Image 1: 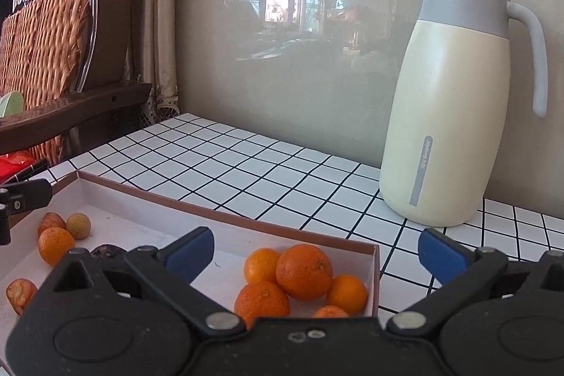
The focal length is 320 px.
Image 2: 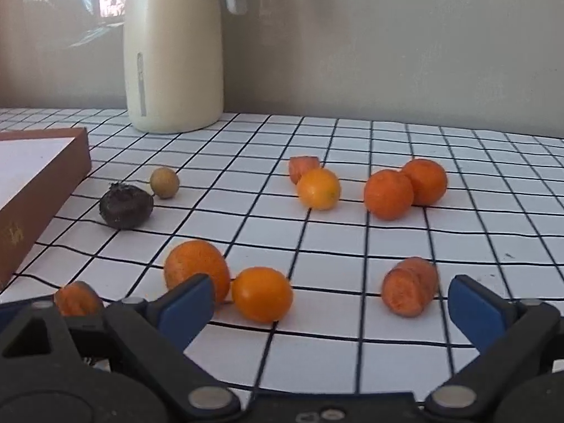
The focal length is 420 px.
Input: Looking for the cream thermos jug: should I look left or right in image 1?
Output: right
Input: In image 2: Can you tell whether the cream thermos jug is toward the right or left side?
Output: left
